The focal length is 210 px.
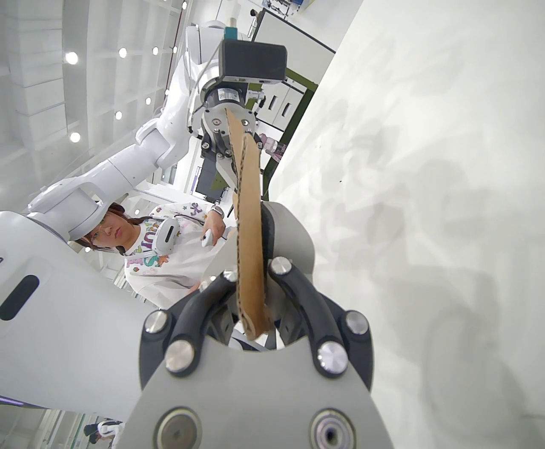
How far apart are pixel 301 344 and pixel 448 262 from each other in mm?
153

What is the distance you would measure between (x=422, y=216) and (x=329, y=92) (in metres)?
0.378

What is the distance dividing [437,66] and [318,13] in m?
2.960

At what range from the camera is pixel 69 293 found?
0.311m

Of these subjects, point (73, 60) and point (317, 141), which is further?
point (73, 60)

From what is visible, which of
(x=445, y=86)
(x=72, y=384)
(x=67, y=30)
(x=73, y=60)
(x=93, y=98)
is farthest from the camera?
(x=93, y=98)

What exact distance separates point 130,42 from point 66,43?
4.006 feet

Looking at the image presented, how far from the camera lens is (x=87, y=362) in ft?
0.961

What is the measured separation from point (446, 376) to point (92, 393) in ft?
1.575

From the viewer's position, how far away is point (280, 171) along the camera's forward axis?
0.614 metres

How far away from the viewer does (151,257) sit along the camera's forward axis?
30.18 inches

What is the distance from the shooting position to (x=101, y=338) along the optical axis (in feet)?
1.053

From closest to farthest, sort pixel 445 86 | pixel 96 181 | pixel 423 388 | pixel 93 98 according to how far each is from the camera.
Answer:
1. pixel 423 388
2. pixel 445 86
3. pixel 96 181
4. pixel 93 98

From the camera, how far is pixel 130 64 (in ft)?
13.286

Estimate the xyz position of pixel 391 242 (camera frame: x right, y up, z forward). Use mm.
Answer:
(123, -34, 200)

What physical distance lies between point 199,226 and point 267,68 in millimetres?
764

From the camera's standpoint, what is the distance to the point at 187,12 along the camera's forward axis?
4.146 metres

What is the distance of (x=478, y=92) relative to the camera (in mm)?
157

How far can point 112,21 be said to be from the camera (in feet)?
10.620

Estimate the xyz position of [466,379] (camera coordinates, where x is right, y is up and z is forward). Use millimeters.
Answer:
(124, -108, 110)

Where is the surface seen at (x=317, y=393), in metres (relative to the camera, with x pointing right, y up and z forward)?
(0.012, -0.048, 0.050)

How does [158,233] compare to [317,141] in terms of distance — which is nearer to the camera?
[317,141]

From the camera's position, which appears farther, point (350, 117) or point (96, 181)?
point (96, 181)
